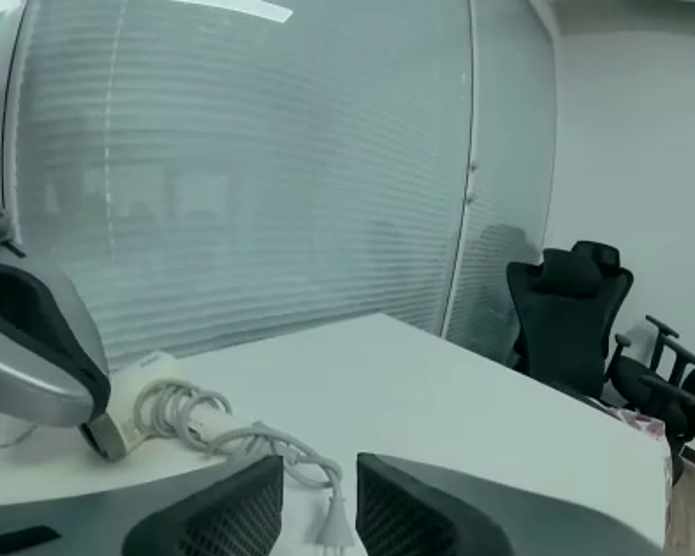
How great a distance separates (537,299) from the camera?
2.901 feet

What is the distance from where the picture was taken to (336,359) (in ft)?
1.305

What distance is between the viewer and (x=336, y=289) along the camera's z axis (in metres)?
0.580

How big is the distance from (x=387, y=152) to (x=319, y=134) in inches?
7.05

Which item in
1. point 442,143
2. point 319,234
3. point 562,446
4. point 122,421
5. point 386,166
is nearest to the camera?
point 122,421

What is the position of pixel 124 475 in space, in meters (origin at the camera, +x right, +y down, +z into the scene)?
(-0.200, 0.170, 0.149)

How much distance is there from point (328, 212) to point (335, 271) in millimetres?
125

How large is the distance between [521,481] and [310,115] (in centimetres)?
61.1

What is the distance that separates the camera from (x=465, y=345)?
1.073 meters

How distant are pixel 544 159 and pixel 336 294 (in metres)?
1.450

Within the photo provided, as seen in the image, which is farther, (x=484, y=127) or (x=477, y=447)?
(x=484, y=127)

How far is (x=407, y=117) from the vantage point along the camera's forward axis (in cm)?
60.2

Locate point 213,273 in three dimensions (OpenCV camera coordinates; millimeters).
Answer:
(-221, -12, 412)

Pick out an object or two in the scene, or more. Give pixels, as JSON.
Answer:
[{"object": "pale grey plug", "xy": [331, 534]}, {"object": "pale grey cord", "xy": [271, 435]}]

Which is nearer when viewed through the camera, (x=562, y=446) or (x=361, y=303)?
(x=562, y=446)

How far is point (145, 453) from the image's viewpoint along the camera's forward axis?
0.583 ft

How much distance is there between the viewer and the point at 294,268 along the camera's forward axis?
1.661 feet

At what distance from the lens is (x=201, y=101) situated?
1.137 feet
